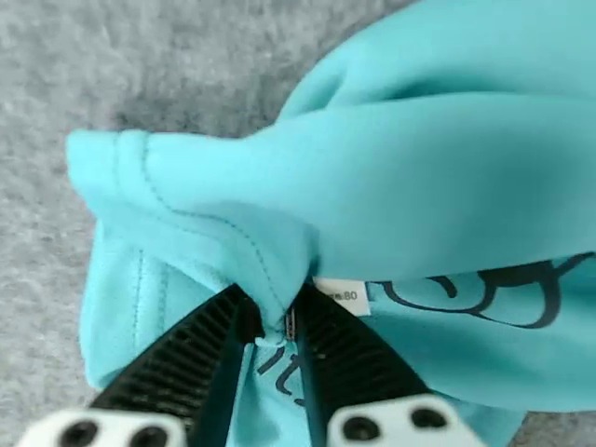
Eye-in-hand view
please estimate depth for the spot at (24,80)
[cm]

10.1cm

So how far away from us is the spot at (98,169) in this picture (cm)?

10.2cm

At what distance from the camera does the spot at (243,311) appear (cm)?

11.4cm

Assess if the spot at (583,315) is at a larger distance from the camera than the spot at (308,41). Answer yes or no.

yes

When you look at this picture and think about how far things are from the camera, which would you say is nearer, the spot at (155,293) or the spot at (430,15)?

the spot at (430,15)

